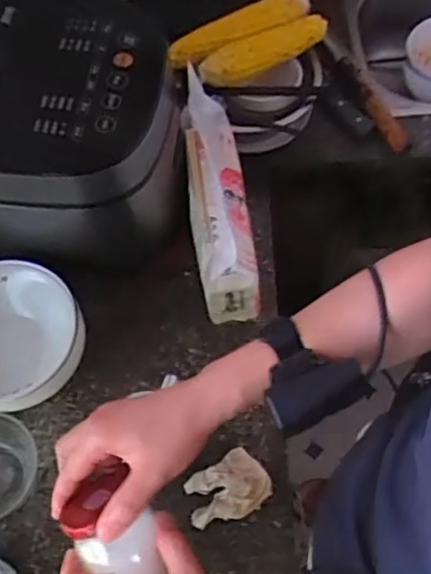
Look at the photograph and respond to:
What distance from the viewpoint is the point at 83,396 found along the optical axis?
2.603 ft

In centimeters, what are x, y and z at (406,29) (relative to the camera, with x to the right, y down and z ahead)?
(32.1, -42.9, 111.2)

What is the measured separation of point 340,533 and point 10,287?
0.479 metres

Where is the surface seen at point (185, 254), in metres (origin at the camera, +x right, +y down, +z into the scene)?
(-0.039, -0.041, 0.872)

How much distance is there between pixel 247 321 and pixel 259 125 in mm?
263

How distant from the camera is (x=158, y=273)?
0.865m

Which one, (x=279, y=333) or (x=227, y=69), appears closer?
(x=279, y=333)

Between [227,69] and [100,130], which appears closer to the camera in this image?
[100,130]

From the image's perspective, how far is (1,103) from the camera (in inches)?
27.78

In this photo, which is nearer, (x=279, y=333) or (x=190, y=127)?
(x=279, y=333)

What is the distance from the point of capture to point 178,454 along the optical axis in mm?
442

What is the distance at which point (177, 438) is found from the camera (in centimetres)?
44.5

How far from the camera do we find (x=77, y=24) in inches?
30.05

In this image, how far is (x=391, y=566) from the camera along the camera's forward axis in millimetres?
429

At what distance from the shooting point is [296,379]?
44.1 cm

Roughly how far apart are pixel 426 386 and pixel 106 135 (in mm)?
408

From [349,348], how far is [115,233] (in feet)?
1.485

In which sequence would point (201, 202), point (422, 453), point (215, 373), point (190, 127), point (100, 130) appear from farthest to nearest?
point (190, 127) > point (201, 202) > point (100, 130) > point (215, 373) > point (422, 453)

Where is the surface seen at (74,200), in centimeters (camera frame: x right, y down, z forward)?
(-14.6, -8.9, 70.9)

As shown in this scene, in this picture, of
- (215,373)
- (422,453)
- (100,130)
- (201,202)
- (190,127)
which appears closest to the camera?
(422,453)

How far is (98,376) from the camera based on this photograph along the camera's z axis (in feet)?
2.629

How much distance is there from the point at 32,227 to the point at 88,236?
0.067 m

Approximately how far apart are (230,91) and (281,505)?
541mm
